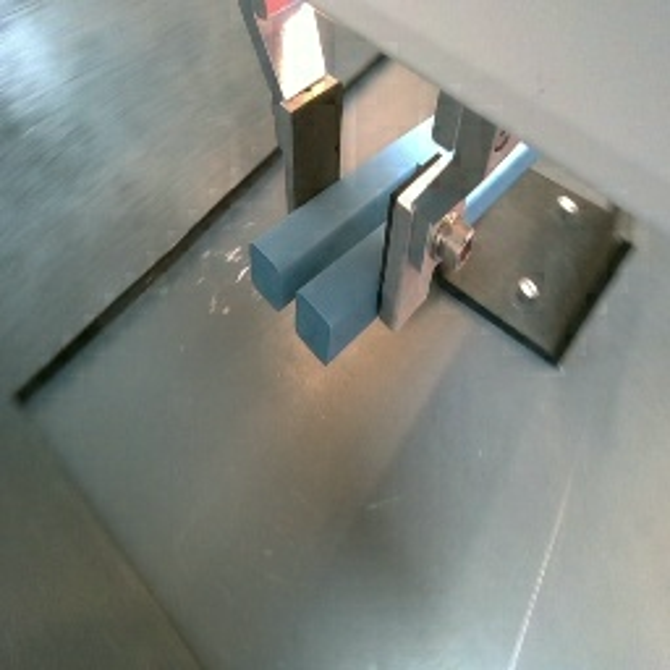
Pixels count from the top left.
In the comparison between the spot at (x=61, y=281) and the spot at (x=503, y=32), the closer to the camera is the spot at (x=503, y=32).
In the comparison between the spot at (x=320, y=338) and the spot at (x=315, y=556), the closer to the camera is the spot at (x=320, y=338).
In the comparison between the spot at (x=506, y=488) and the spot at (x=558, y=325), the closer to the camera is the spot at (x=506, y=488).
